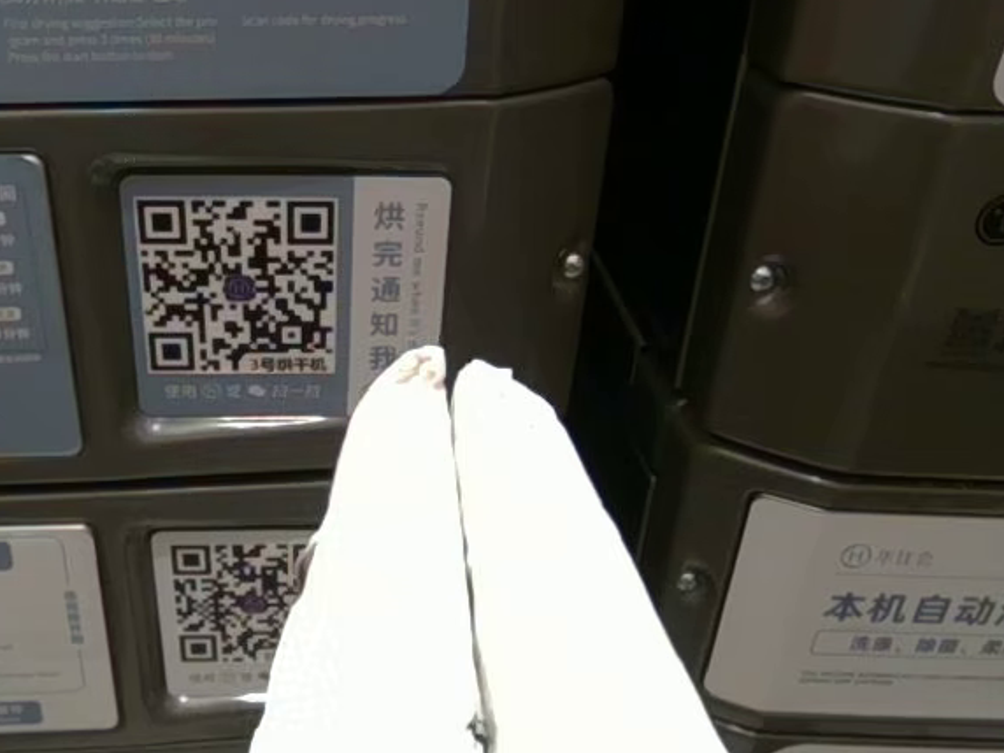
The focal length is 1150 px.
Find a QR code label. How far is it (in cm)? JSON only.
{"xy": [237, 253], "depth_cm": 35.2}
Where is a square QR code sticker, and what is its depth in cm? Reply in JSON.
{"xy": [229, 573], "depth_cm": 42.7}
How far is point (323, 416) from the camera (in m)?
0.389
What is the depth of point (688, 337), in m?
0.425
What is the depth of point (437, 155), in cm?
34.1
